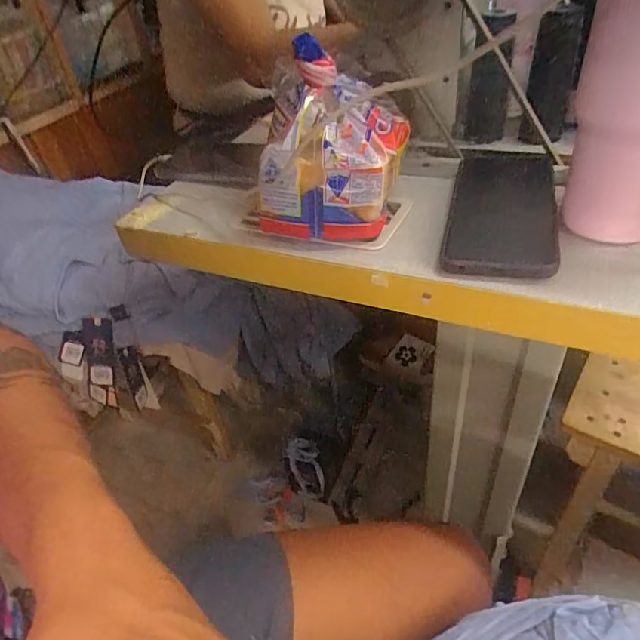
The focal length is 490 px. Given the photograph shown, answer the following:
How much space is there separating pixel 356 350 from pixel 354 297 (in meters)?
0.704

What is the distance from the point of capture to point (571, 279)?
0.329 metres

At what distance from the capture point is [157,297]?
29.47 inches

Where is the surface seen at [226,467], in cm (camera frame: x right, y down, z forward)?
(-21.9, 34.4, 113.5)

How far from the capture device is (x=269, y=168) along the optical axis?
36.8cm

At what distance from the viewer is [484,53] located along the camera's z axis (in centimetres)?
43.7

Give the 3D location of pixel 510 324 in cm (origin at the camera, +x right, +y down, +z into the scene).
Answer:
(13.3, 0.3, 34.0)

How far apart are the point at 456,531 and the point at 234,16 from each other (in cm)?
76.8

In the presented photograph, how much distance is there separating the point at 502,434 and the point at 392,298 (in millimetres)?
273

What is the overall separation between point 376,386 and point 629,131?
2.756ft

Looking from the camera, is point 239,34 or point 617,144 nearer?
point 617,144

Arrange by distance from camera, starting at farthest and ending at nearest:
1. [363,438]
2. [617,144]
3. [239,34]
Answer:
[363,438]
[239,34]
[617,144]

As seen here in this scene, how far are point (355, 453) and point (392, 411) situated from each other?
0.407ft

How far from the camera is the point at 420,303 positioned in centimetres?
36.4

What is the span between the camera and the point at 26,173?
0.879 metres

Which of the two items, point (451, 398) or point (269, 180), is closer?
point (269, 180)

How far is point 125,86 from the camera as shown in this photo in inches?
42.84

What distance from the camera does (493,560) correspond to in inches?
27.94

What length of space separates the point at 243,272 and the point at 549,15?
341 millimetres

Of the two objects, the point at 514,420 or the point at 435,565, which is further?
the point at 514,420

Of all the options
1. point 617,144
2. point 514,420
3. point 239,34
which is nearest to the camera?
point 617,144

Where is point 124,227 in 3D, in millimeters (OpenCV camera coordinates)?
(-184, -87, 459)

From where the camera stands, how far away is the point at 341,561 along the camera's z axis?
0.403 metres
